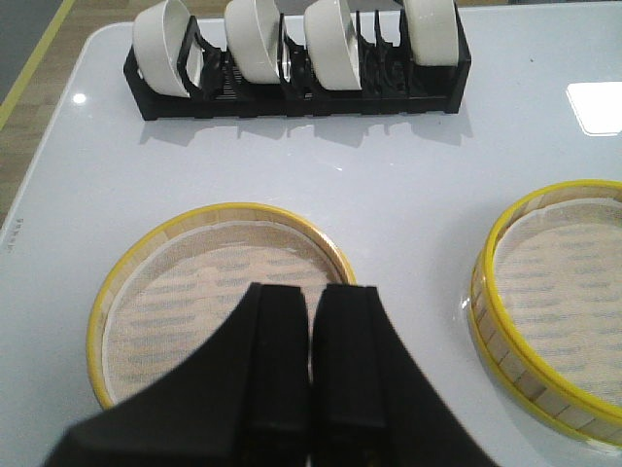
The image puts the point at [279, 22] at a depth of 621 millimetres.
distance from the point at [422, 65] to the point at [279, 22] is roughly 192 millimetres
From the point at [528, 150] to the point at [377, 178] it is 180 millimetres.
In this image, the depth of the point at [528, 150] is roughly 558 millimetres.
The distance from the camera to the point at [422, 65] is 585 millimetres.
